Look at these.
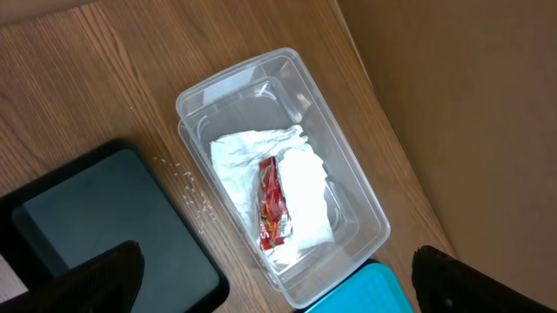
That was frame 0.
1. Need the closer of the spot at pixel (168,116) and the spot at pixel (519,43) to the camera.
The spot at pixel (519,43), by the look of it.
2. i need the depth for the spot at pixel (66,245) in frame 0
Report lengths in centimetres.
Around 37.0 cm.
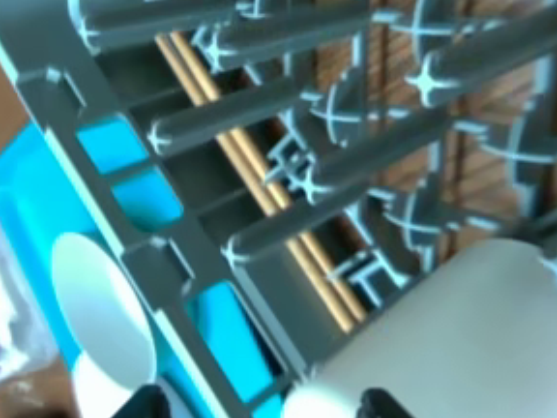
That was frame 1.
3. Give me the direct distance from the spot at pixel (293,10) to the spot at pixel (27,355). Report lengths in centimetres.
My estimate is 54.6 cm.
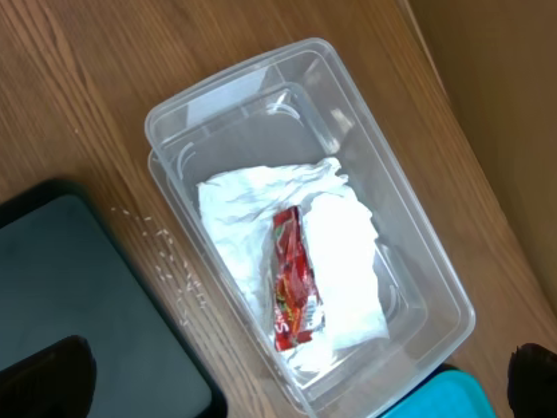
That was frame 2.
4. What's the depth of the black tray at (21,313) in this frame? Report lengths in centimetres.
The depth is 39.6 cm.
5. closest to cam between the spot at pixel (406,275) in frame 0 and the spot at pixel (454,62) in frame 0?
The spot at pixel (454,62) in frame 0 is in front.
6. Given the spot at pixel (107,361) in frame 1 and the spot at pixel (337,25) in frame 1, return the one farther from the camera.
I'd go with the spot at pixel (107,361) in frame 1.
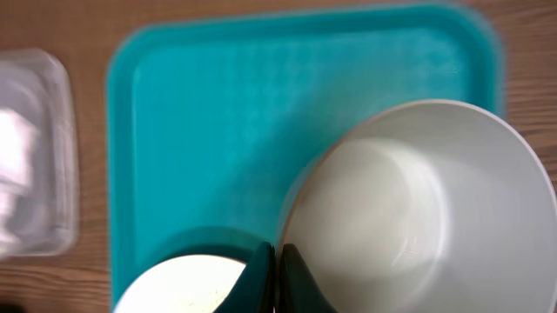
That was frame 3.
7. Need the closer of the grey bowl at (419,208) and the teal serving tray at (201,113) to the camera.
The grey bowl is closer.
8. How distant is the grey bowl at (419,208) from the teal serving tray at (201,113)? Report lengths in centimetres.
Roughly 18.5 cm.
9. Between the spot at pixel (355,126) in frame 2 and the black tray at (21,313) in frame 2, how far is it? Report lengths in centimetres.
About 34.5 cm, straight-line.
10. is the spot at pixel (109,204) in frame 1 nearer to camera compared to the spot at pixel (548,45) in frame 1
nope
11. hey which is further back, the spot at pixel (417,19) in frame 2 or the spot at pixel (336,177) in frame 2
I think the spot at pixel (417,19) in frame 2.
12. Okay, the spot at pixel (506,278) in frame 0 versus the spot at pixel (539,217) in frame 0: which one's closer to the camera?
The spot at pixel (539,217) in frame 0.
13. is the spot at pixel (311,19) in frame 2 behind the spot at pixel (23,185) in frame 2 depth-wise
yep
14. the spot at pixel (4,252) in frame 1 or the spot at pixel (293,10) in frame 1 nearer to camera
The spot at pixel (293,10) in frame 1 is the nearer one.
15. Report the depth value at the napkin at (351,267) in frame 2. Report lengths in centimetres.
It's roughly 46.1 cm from the lens.
